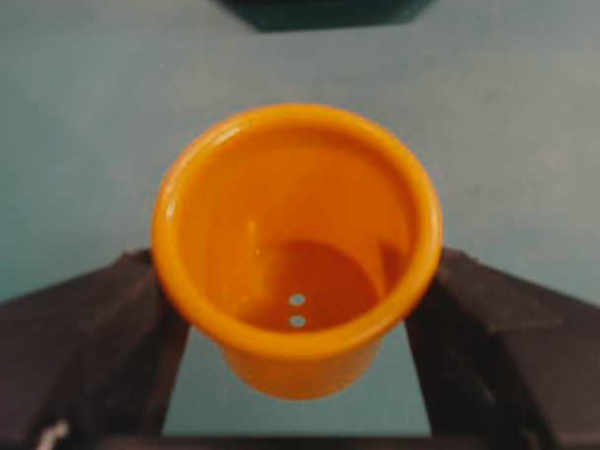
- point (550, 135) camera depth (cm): 26.6
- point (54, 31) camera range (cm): 32.2
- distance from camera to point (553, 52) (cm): 29.2
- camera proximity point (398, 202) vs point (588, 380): point (588, 380)
